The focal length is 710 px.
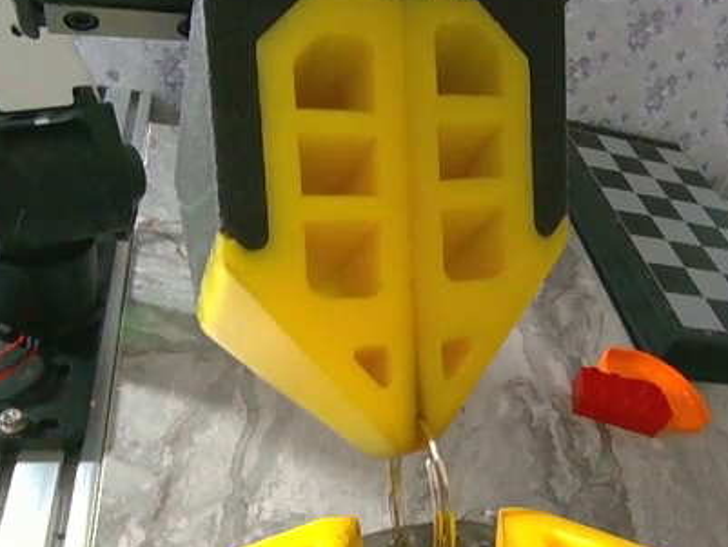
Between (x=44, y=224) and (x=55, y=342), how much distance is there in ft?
0.323

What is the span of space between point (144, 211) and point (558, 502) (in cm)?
37.2

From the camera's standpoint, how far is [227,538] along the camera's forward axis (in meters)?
0.372

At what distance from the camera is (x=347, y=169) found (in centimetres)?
9.7

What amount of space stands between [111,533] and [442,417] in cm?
31.8

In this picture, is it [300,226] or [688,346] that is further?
[688,346]

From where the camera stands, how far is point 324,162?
9.4 centimetres

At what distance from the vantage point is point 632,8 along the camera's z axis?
71.7 cm

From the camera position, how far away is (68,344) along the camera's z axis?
1.432ft

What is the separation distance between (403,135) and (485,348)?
0.032 meters

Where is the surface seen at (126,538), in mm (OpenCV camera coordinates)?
(-118, 132, 362)

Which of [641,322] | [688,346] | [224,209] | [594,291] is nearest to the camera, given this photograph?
[224,209]

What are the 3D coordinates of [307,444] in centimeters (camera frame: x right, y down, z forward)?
(-3.3, 10.2, 42.9)

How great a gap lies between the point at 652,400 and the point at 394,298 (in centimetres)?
45.7

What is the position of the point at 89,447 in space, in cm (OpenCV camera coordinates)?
(-14.9, 9.5, 39.8)

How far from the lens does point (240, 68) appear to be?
0.088m

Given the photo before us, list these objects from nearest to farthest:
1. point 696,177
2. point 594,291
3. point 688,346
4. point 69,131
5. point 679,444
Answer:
point 69,131 → point 679,444 → point 688,346 → point 594,291 → point 696,177

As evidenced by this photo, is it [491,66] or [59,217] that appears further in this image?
[59,217]

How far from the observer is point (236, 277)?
8.8 cm

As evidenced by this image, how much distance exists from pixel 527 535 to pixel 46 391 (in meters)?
0.385

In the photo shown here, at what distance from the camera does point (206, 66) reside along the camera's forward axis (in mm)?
88

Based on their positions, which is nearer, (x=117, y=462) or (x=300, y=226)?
(x=300, y=226)

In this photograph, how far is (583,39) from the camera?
2.405 ft
